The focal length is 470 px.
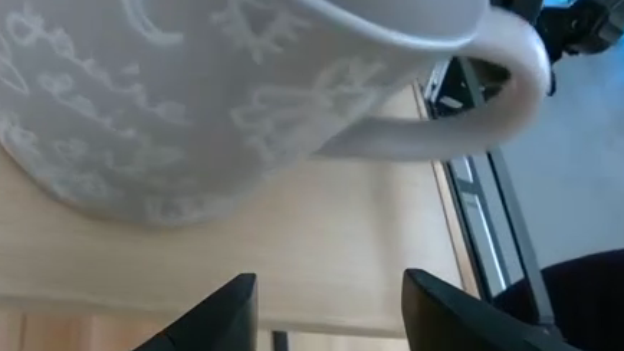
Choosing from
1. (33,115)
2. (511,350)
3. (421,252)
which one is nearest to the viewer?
(511,350)

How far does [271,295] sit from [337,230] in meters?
0.042

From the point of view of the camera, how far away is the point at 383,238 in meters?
0.189

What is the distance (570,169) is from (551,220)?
0.602 metres

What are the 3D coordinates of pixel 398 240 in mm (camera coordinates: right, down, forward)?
(36, 27, 194)

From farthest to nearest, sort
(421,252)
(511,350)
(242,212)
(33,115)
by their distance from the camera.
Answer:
(421,252) > (242,212) > (33,115) > (511,350)

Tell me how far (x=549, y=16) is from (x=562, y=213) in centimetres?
219.7

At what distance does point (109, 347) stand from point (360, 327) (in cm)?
15.4

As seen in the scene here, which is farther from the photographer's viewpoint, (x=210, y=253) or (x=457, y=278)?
(x=457, y=278)

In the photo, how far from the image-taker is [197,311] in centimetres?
8.0

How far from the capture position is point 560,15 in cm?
71.7

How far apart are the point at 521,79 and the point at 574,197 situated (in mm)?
3053

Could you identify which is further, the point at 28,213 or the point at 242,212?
the point at 242,212

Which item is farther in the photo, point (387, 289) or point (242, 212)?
point (387, 289)

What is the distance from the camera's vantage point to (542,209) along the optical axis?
2.516 meters

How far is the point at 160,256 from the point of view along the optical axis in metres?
0.128

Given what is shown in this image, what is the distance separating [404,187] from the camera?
214 millimetres

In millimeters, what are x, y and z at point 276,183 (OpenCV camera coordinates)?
(-13, 3, 169)

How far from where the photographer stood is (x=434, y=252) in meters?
0.205

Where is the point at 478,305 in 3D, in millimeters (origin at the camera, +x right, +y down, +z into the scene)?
(30, 24, 85)

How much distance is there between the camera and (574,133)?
127.00 inches

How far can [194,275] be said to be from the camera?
0.131 m

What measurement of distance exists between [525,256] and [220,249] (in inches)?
4.69
